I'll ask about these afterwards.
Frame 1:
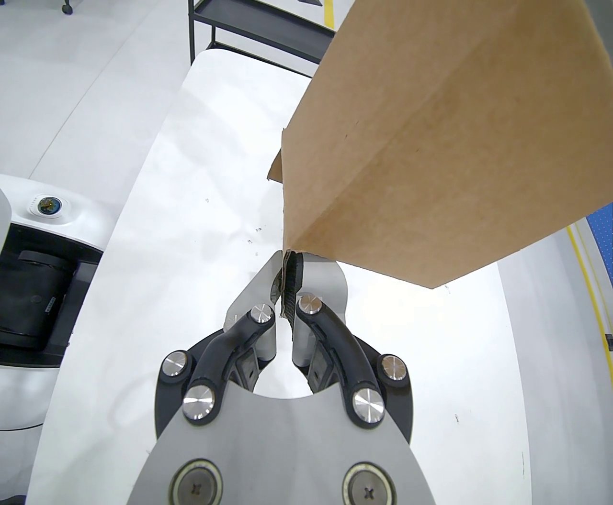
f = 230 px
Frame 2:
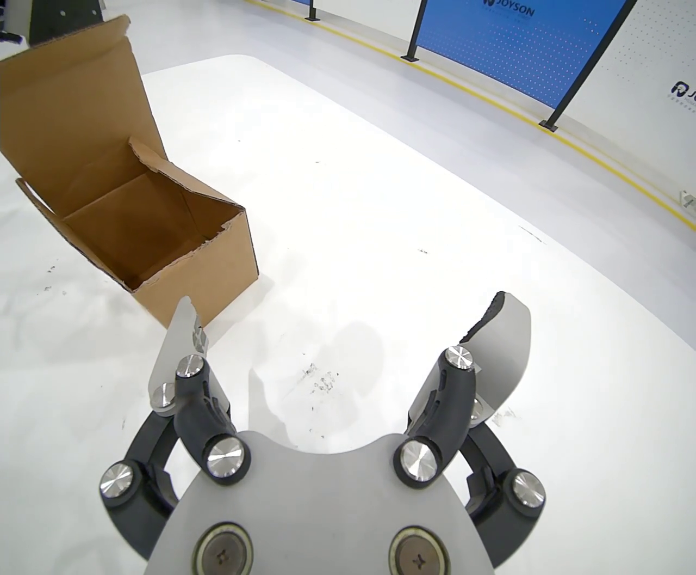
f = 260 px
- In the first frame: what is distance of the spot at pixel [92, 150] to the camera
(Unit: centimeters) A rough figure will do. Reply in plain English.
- Somewhere near 87cm.
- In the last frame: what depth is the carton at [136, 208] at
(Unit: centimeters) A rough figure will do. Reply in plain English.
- Roughly 20cm.
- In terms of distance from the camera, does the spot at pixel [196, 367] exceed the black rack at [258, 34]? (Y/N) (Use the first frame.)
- N
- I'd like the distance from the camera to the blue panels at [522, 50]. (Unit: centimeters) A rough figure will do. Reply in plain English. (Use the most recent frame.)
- 176cm.
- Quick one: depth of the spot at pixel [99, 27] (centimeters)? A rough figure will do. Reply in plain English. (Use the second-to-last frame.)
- The spot at pixel [99, 27] sits about 112cm away.
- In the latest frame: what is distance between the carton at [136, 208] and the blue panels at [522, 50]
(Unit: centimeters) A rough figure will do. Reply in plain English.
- They're about 284cm apart.
